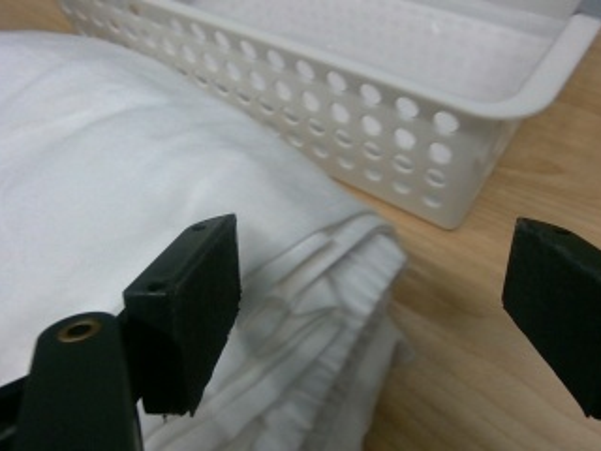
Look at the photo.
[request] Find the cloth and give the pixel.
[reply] (76, 188)
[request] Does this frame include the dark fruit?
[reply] no
